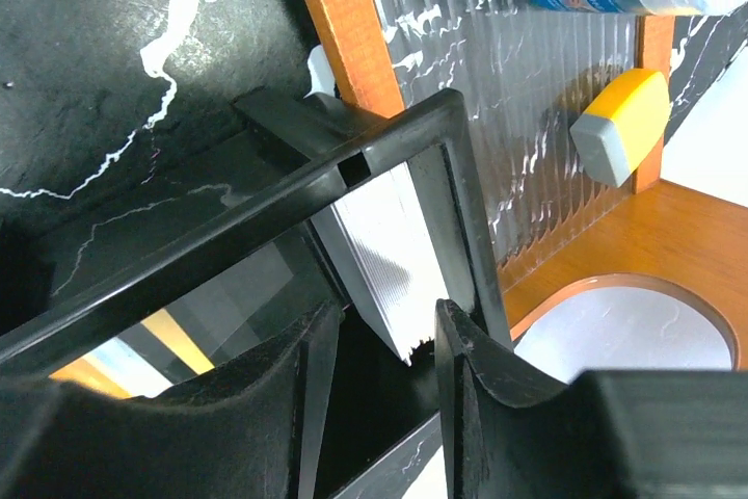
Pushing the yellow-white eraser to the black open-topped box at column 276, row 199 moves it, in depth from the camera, closer
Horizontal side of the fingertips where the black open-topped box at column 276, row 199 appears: left
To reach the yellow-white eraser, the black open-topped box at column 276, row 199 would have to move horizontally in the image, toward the right.
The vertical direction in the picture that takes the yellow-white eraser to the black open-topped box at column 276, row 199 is down.
